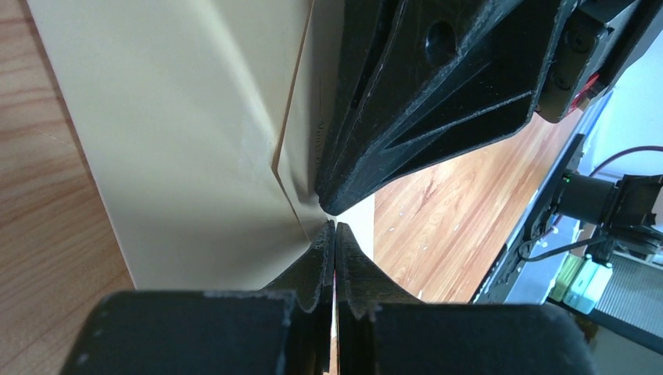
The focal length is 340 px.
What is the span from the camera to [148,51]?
0.275 ft

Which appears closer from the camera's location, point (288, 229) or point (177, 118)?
point (177, 118)

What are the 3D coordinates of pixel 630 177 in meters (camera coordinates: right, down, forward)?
(0.380, -0.017, 0.433)

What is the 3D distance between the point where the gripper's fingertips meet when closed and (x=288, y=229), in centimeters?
2.3

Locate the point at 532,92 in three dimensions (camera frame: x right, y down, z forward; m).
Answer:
(0.057, -0.029, 0.099)

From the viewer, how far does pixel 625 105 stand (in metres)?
0.651

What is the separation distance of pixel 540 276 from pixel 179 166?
29.60 inches

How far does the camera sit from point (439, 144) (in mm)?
126

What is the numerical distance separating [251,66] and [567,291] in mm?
4619

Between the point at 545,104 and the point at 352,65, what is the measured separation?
6.5cm

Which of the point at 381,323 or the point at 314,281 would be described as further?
the point at 314,281

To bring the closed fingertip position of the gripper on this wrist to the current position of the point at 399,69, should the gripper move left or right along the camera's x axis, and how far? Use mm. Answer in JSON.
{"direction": "right", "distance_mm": 17}

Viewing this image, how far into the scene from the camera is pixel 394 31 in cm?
8.2

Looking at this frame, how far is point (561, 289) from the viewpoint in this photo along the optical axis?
3.765 m

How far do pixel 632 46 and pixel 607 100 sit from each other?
69.3cm

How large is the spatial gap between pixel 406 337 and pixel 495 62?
98 mm

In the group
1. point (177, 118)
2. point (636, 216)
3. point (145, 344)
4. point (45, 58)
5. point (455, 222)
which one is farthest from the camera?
point (636, 216)

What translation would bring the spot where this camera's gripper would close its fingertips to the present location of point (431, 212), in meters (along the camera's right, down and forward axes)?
(0.065, -0.003, 0.078)

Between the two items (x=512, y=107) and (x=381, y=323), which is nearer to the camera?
(x=381, y=323)

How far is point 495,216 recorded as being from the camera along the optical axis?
1.101 feet

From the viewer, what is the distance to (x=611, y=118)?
0.683 m

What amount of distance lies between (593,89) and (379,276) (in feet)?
0.278

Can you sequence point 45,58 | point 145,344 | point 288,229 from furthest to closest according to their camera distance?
point 288,229 → point 45,58 → point 145,344

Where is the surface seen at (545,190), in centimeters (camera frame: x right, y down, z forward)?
(28.6, -0.1, 46.1)

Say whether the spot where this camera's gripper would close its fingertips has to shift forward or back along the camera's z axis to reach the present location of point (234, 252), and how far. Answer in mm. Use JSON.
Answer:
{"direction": "back", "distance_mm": 28}

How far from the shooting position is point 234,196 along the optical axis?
11.4 cm

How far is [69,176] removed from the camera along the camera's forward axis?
3.16 inches
